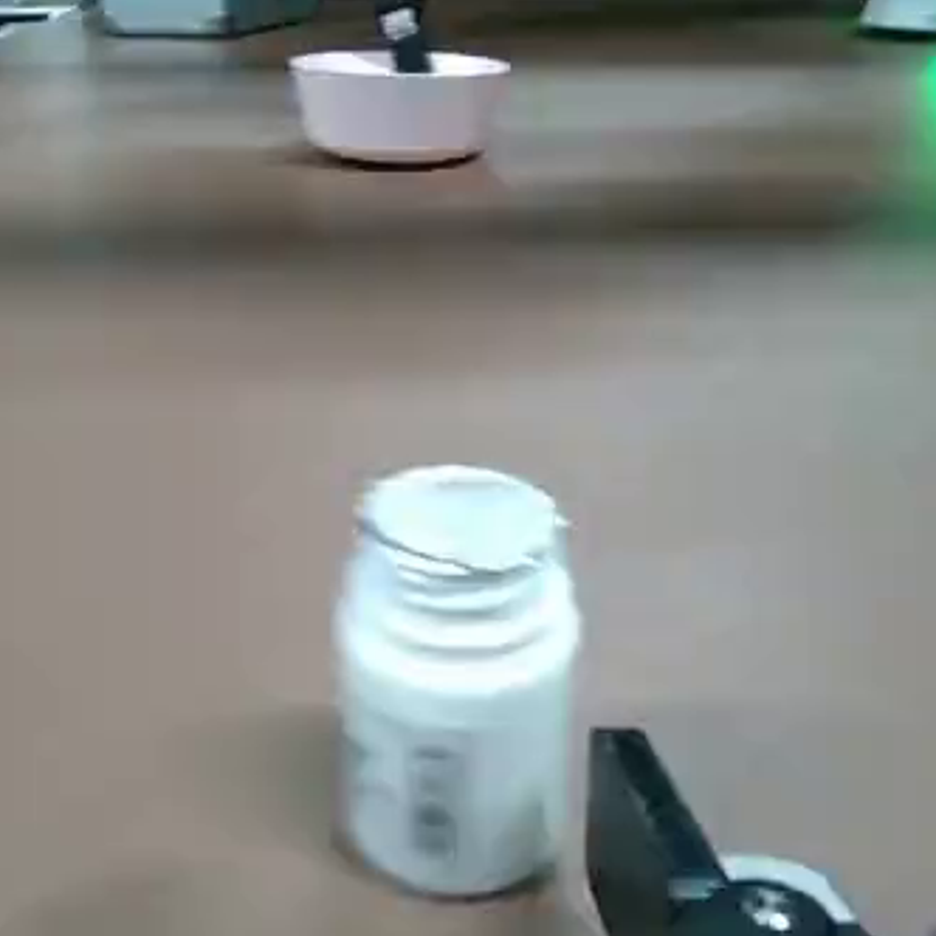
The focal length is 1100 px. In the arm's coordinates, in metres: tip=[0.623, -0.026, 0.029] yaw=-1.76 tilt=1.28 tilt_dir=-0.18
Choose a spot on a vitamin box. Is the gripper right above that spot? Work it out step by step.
Vitamin box: at (458, 683)
Where the gripper would land: (289, 867)
Offset right in the picture: about 0.025 m
Offset up in the picture: about -0.005 m (measured in the arm's xy plane; from this camera angle, the point appears above the landing spot)
Picture right, in the arm's axes = (cos(yaw), sin(yaw)) = (cos(-1.76), sin(-1.76)) = (-0.188, -0.982)
Picture up, in the arm's axes = (-sin(yaw), cos(yaw)) = (0.982, -0.188)
Move = offset right * picture right + offset up * picture up = 0.025 * (-0.188, -0.982) + (-0.005) * (0.982, -0.188) = (-0.010, -0.024) m
Goal = tip + move = (0.623, -0.026) + (-0.010, -0.024) = (0.613, -0.050) m
Distance to move = sqrt((-0.010)^2 + (-0.024)^2) = 0.026 m
Lined up (within 0.02 m)? 0.026 >= 0.02, so no
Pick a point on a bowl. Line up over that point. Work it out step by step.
Bowl: at (401, 105)
Where the gripper would land: (289, 867)
Offset right in the picture: about 0.036 m
Offset up in the picture: about 0.444 m
Picture right, in the arm's axes = (cos(yaw), sin(yaw)) = (cos(-1.76), sin(-1.76)) = (-0.188, -0.982)
Picture up, in the arm's axes = (-sin(yaw), cos(yaw)) = (0.982, -0.188)
Move = offset right * picture right + offset up * picture up = 0.036 * (-0.188, -0.982) + 0.444 * (0.982, -0.188) = (0.429, -0.119) m
Goal = tip + move = (0.623, -0.026) + (0.429, -0.119) = (1.052, -0.145) m
Distance to move = sqrt(0.429^2 + (-0.119)^2) = 0.445 m
Already lined up (within 0.02 m)? 0.445 >= 0.02, so no
